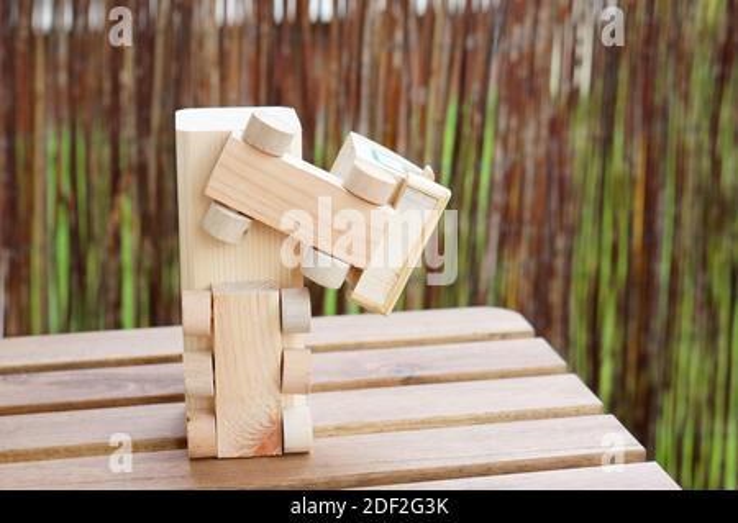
Guess the length of the handmade wooden toy.
=> 200 millimetres
The handmade wooden toy — how wide is it in reality?
=> 129 millimetres
the wooden block at x=212, y=251 broader than 55 millimetres
Reply YES or NO.
=> YES
How far is the handmade wooden toy from where the picture was taken?
=> 1013 millimetres
wondering how long the wooden block at x=212, y=251 is
=> 200 millimetres
